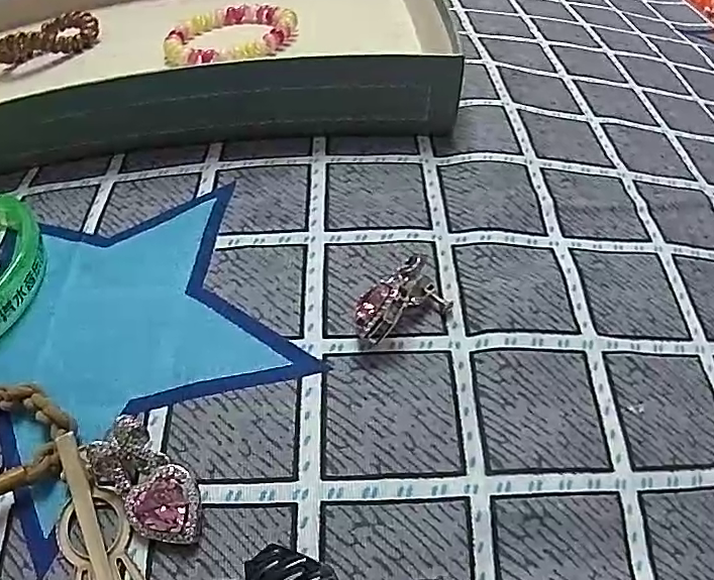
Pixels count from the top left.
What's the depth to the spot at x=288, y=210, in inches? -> 8.1
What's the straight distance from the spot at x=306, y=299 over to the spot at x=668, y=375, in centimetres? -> 10.6
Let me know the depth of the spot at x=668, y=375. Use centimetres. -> 16.2
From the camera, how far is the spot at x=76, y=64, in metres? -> 0.296
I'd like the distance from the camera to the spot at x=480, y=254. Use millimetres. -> 192
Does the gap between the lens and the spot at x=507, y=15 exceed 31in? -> nope
